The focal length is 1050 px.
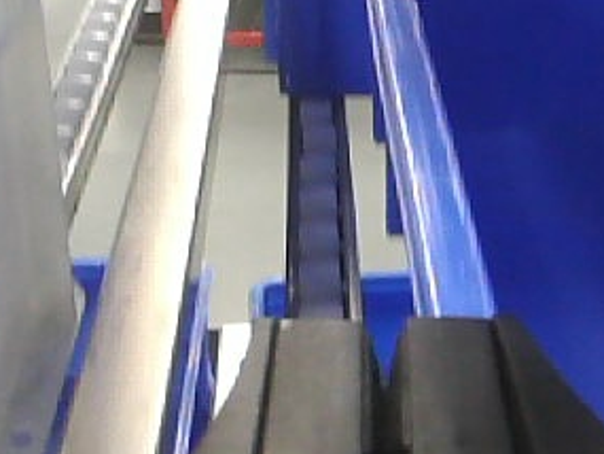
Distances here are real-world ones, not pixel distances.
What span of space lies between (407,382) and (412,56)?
30.1 cm

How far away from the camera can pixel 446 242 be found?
0.29m

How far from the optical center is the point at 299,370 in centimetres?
10.9

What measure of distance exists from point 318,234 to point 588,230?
0.15 metres

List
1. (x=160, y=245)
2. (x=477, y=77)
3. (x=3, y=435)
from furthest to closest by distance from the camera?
(x=477, y=77) > (x=160, y=245) > (x=3, y=435)

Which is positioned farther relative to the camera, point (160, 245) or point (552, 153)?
point (552, 153)

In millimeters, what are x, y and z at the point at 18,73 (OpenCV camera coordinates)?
(-106, -58, 399)

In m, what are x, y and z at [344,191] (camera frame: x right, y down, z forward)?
(0.026, -0.021, 0.632)

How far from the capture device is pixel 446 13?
62.2 centimetres

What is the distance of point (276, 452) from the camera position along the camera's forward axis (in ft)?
0.32

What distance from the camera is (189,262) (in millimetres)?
530

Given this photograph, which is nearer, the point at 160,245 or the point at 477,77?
the point at 160,245

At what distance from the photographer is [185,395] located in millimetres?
457

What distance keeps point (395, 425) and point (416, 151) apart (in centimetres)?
24.0

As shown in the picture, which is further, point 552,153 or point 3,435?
point 552,153

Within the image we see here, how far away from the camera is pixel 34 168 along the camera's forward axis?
43.9 centimetres

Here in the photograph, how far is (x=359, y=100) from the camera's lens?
763 millimetres

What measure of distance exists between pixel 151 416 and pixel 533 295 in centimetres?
20.5

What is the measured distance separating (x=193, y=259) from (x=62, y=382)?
0.09 meters

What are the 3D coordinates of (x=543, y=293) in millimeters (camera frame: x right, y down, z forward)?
(122, 34, 532)

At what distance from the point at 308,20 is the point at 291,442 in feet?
2.08

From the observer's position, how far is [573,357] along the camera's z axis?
1.606 feet

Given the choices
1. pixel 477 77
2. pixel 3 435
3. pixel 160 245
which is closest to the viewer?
pixel 3 435
